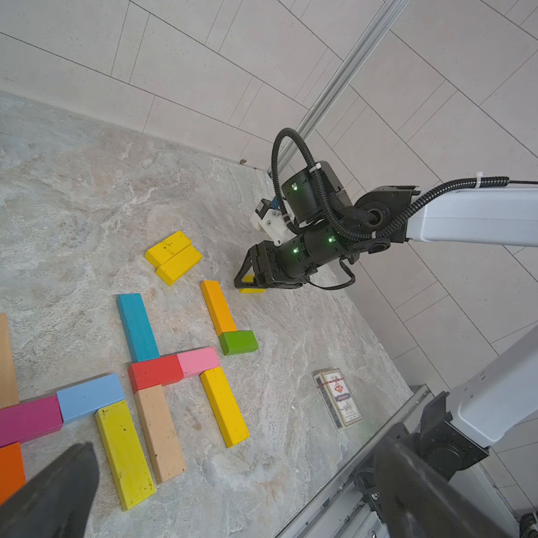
### The separate yellow block at x=215, y=299 - right of the hand or not? Answer yes or no.
No

### side-to-side offset of the orange block at x=0, y=469 from fingertips
[cm] Answer in a sentence.
In the left-right direction, the orange block at x=0, y=469 is displaced from the claw by 18.5 centimetres left.

### What's the distance to the orange block at x=0, y=469 from the camera position, in cm? Answer in a sentence.
The range from the camera to the orange block at x=0, y=469 is 23.4 centimetres.

